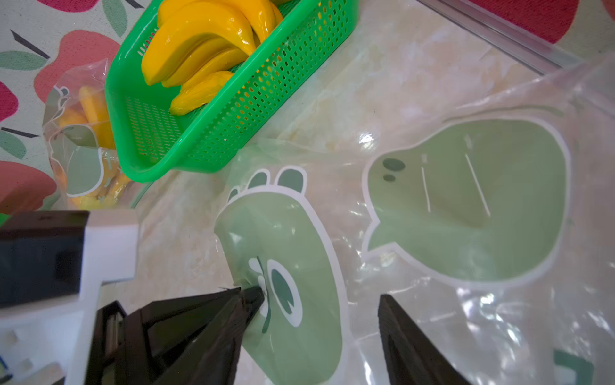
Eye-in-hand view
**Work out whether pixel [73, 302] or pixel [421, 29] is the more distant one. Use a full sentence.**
Of pixel [73, 302] and pixel [421, 29], the more distant from the viewpoint is pixel [421, 29].

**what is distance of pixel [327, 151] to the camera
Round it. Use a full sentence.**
Along the camera's viewing axis, pixel [327, 151] is 0.27 m out.

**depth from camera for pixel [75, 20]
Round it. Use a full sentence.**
From the viewpoint of this photo, pixel [75, 20] is 0.38 m away.

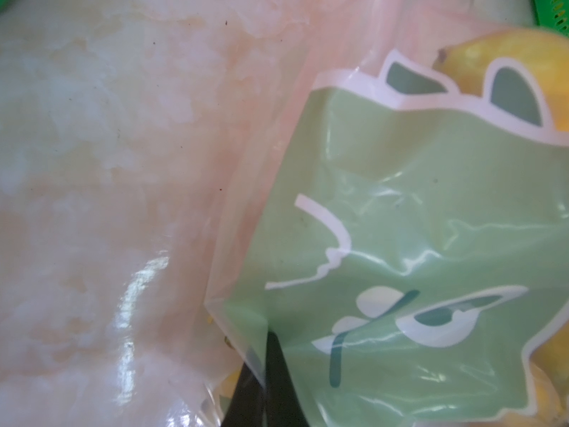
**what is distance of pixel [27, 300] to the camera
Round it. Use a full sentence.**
Along the camera's viewing axis, pixel [27, 300] is 0.10 m out.

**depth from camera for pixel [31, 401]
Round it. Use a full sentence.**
From the viewpoint of this photo, pixel [31, 401] is 0.10 m away.

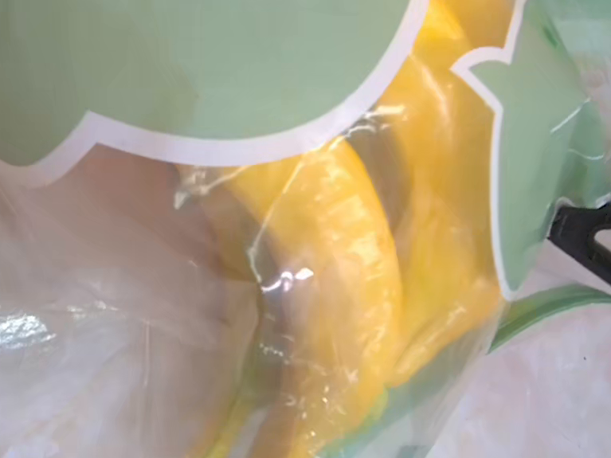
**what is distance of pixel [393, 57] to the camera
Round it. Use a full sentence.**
Along the camera's viewing axis, pixel [393, 57] is 0.13 m out.

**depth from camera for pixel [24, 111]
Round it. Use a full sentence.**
From the viewpoint of this photo, pixel [24, 111] is 0.10 m away.

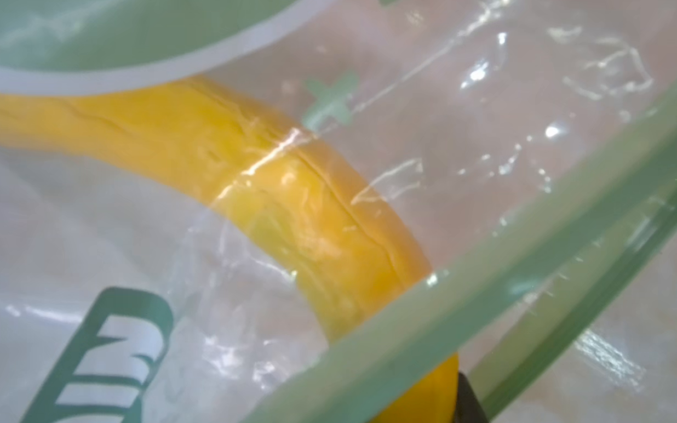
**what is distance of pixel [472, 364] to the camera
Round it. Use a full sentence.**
Along the camera's viewing axis, pixel [472, 364] is 0.13 m out.

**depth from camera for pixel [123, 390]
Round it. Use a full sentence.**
From the viewpoint of this photo, pixel [123, 390] is 0.15 m away.

